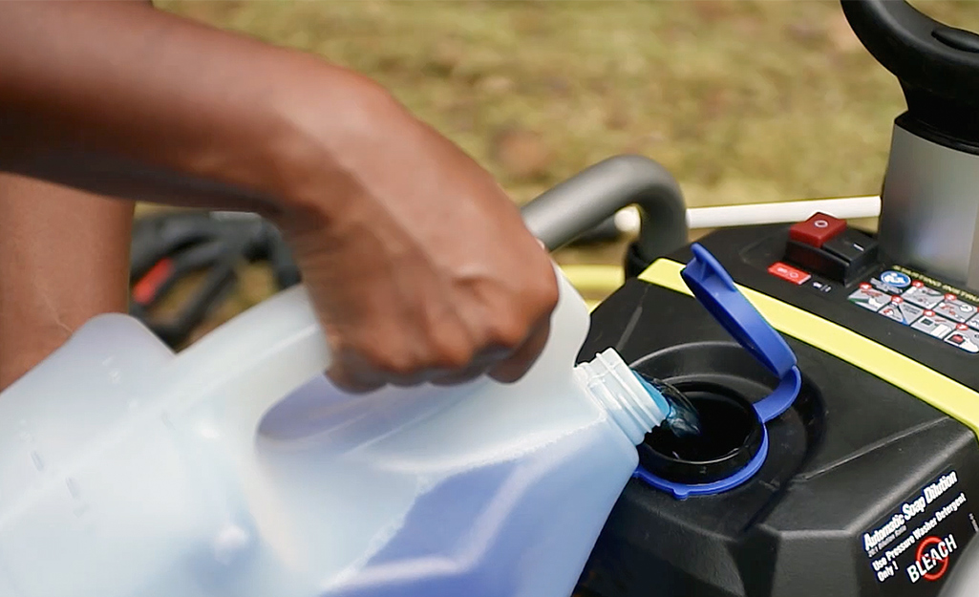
- Quick one: depth of the jug handle @ (298, 354)?
- 541mm
- Let me know the depth of the metal handle tube @ (607, 201).
- 827mm
- Quick one: depth of the blue flip-top cap @ (755, 344)?
- 638mm
- Can you estimate how far the jug handle @ (298, 354) is from the metal handle tube @ (607, 201)?
- 318mm
- Report the depth value at pixel (70, 497).
- 544mm
